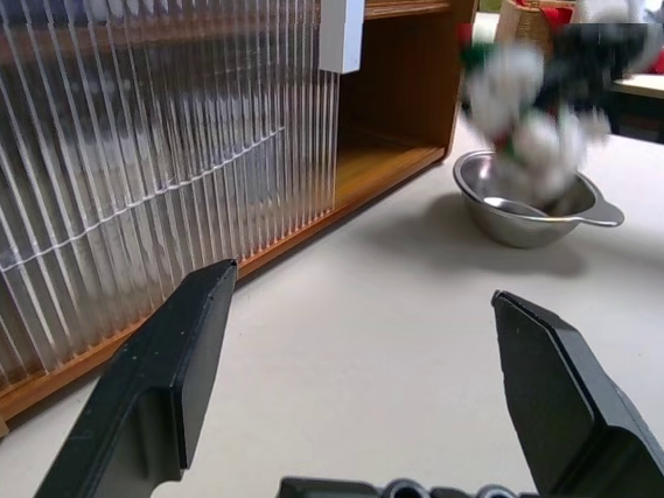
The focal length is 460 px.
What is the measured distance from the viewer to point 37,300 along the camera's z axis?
8.21 inches

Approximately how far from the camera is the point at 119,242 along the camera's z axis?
9.12 inches

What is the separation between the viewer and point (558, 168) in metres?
0.346

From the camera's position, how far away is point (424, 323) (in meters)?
0.290

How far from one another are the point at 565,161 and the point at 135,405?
354 millimetres

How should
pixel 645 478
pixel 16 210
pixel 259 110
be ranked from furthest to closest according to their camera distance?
pixel 259 110, pixel 16 210, pixel 645 478

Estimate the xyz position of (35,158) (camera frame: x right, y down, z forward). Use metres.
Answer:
(-0.120, -0.037, 0.187)

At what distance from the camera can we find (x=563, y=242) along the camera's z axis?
0.378 m

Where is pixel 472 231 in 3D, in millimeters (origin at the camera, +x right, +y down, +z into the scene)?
(119, -15, 391)

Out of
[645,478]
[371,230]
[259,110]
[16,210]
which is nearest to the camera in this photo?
[645,478]

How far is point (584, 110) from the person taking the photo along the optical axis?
34.3 centimetres

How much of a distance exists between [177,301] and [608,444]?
0.247ft

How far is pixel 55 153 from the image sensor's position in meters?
0.193

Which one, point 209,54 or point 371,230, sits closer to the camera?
point 209,54

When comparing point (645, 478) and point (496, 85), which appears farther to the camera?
point (496, 85)

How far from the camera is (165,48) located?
215 mm

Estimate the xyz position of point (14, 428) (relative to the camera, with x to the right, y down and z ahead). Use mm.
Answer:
(-151, 86, 217)

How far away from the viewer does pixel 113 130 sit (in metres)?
0.209

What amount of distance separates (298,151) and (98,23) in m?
0.145

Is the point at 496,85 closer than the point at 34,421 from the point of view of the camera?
No

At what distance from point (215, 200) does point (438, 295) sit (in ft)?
0.525

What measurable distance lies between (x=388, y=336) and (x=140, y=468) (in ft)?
0.728
